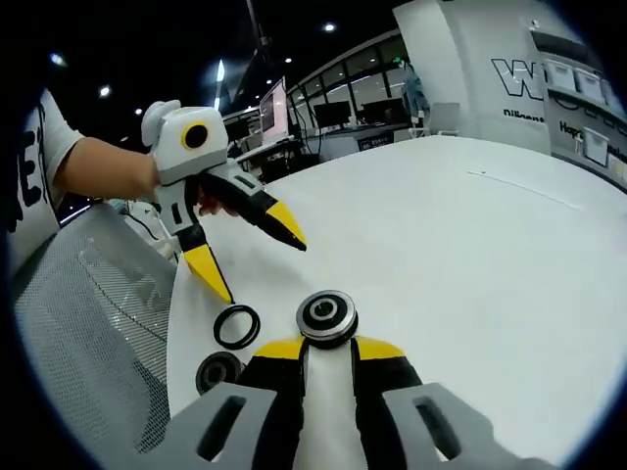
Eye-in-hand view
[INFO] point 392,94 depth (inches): 99.7
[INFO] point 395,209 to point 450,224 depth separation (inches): 2.6
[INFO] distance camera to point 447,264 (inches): 6.6
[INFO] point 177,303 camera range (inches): 8.3
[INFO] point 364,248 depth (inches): 8.8
